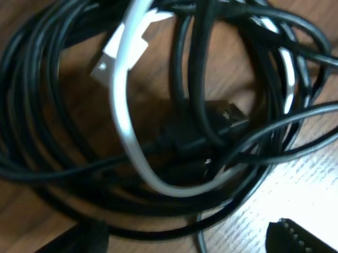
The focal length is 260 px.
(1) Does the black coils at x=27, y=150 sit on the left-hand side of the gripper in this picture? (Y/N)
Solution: Y
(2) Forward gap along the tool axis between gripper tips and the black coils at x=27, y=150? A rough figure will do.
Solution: 0.03 m forward.
